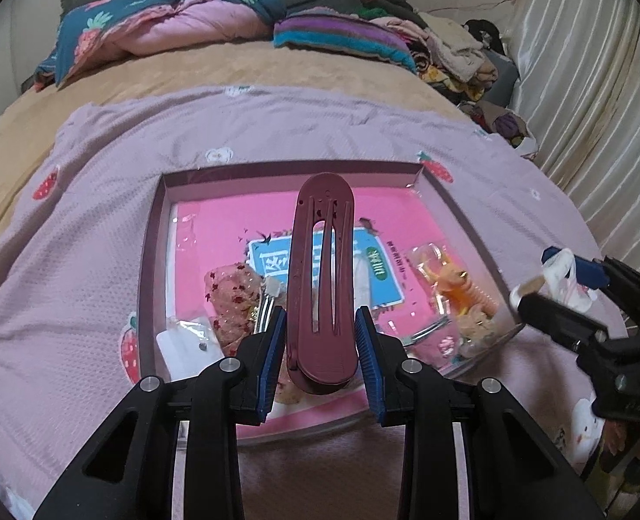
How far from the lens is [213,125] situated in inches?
12.75

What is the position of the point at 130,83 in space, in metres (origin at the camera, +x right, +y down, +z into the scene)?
(-0.502, -0.459, 0.458)

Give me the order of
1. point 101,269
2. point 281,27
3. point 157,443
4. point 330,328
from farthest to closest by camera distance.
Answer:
1. point 281,27
2. point 101,269
3. point 330,328
4. point 157,443

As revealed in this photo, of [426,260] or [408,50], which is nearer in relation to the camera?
[426,260]

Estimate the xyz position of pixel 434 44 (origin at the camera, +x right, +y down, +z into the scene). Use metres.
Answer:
(0.686, -1.275, 1.109)

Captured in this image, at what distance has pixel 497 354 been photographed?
20.9cm

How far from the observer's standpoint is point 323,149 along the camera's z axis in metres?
0.335

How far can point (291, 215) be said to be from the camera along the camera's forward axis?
10.26 inches

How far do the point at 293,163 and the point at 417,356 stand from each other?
21.1 cm

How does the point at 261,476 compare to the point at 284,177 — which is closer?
the point at 261,476

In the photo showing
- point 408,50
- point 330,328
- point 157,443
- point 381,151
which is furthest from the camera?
point 408,50

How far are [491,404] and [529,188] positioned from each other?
58.1 centimetres

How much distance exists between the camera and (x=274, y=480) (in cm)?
12.8

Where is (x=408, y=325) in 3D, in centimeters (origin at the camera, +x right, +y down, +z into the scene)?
(7.6, 5.6, 21.6)

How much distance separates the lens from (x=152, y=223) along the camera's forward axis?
0.619 ft

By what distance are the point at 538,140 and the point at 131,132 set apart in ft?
6.520

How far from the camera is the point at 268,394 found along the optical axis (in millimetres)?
76

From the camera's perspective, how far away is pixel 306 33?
0.728 m

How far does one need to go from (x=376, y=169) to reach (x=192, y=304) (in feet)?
0.786

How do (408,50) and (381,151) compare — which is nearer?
(381,151)

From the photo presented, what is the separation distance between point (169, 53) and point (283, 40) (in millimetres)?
428

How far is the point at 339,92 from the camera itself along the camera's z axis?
1.672ft

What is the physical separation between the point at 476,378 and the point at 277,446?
0.569 feet
